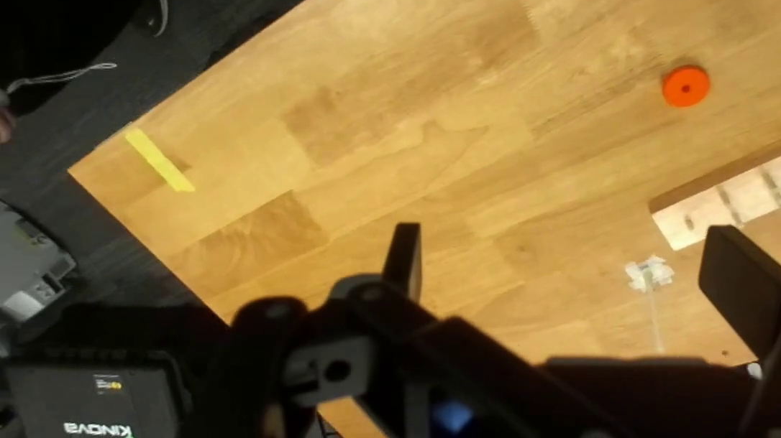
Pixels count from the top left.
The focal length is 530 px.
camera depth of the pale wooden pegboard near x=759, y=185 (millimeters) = 500
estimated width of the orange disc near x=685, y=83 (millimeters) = 39
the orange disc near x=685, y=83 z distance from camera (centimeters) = 46.2
